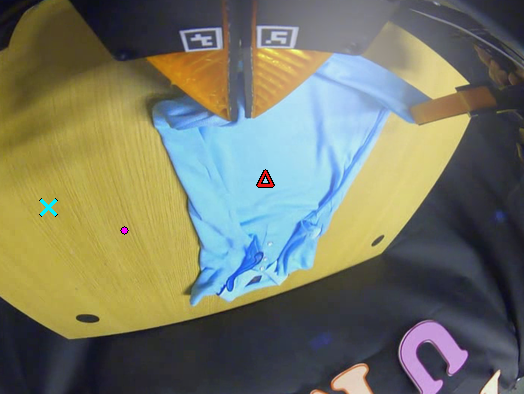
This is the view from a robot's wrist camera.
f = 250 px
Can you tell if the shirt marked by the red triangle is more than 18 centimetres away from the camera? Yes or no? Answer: yes
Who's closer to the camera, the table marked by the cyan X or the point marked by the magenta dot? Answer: the table marked by the cyan X
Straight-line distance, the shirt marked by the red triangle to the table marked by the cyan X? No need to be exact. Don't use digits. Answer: twenty-seven centimetres
